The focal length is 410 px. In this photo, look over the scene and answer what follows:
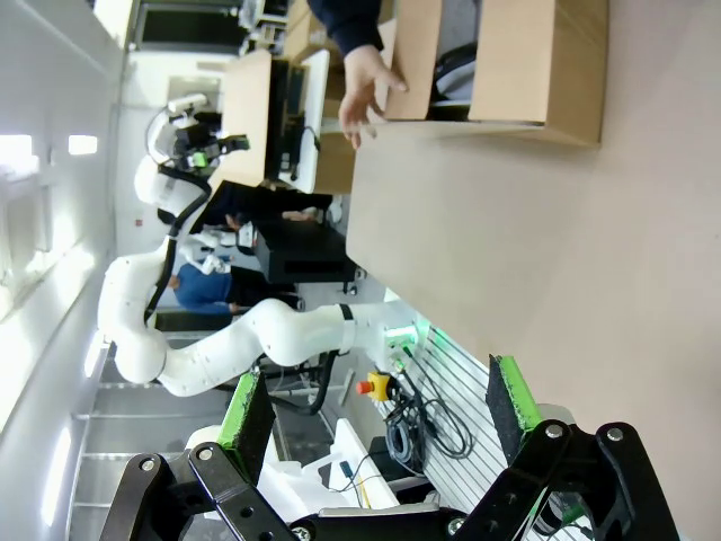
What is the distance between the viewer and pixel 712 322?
273mm

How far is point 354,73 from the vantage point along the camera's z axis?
59.3 centimetres

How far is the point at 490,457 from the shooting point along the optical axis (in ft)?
2.498

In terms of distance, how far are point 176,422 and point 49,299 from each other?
1.636 metres

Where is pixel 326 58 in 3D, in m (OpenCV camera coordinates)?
(-0.137, -0.864, 1.434)

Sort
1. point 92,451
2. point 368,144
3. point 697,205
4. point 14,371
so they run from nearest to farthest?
point 697,205
point 368,144
point 14,371
point 92,451

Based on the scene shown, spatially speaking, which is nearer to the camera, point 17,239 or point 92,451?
point 17,239

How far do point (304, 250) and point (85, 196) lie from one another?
2690 millimetres

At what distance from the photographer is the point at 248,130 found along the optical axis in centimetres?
163.3

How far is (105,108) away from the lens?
12.949 feet

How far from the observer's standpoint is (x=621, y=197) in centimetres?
37.0

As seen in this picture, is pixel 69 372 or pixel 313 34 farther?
pixel 69 372

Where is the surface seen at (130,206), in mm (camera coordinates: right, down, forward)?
(-3081, -972, 4806)

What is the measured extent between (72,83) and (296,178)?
2979mm

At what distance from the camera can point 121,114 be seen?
448.8 cm

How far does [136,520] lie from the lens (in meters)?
0.074

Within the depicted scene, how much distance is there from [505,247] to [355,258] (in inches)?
20.90

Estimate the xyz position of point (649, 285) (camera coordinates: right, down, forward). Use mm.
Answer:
(291, 6, 342)

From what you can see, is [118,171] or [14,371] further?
[118,171]

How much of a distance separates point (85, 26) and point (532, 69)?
439.2 centimetres

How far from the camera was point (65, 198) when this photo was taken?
3002 mm

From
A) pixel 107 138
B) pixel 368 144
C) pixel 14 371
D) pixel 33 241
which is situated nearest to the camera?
pixel 368 144

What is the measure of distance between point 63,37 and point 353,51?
3525 millimetres
